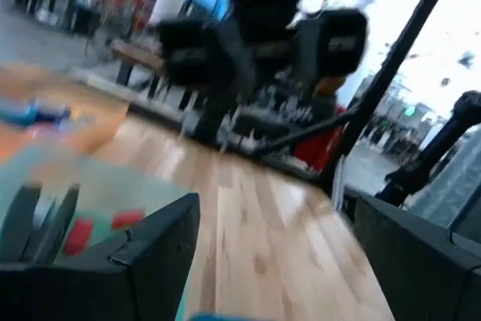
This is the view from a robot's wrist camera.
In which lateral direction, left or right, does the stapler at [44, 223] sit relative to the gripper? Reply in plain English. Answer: To center on the stapler at [44, 223], the arm must translate left.
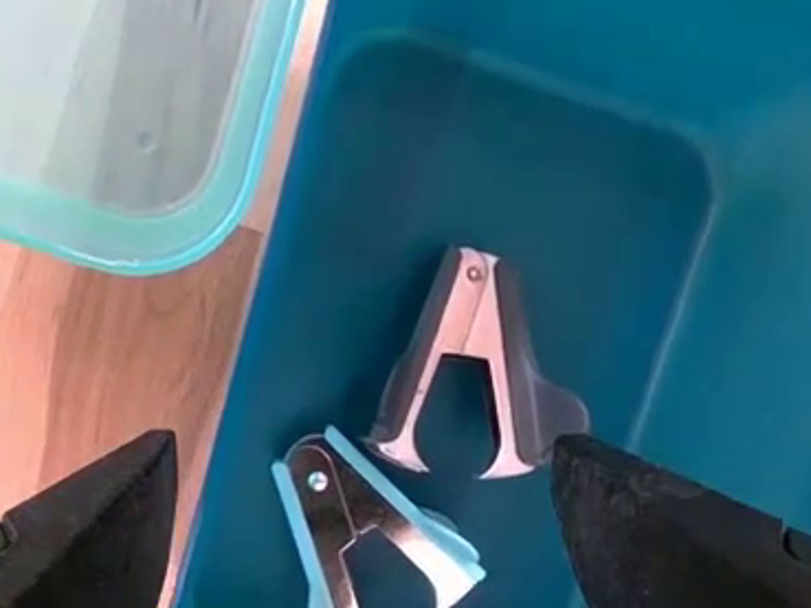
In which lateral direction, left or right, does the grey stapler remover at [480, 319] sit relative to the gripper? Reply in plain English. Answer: To center on the grey stapler remover at [480, 319], the arm must translate right.
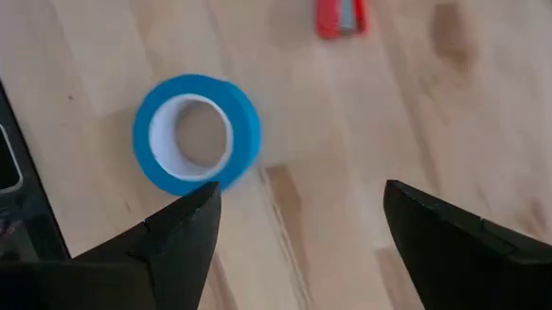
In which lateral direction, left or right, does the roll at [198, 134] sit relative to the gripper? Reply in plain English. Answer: To center on the roll at [198, 134], the arm must translate left.
